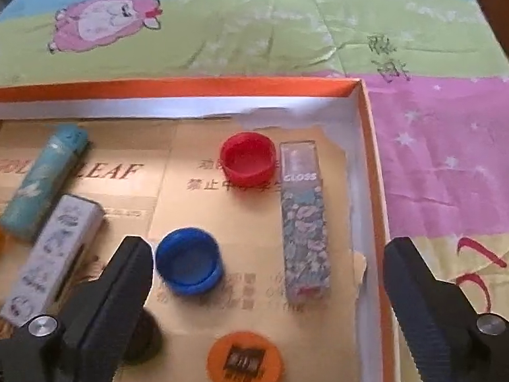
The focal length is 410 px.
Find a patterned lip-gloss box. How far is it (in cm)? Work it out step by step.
Location: (304, 224)
Opposite edges: (281, 223), (325, 221)
Span in pixels = sqrt((325 - 281)**2 + (223 - 221)**2) = 44 px
True span ~ 1.9 cm
Distance from the camera = focal length * true span / span in pixels = 410 * 1.9 / 44 = 17.7 cm
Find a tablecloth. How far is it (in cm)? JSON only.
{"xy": [444, 146], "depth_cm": 23.3}
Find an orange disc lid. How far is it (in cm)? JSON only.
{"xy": [244, 365], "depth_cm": 14.0}
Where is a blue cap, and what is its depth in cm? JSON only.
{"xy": [188, 260], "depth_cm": 17.5}
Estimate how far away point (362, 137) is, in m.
0.21
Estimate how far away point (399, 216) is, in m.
0.20
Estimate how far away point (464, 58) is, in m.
0.29
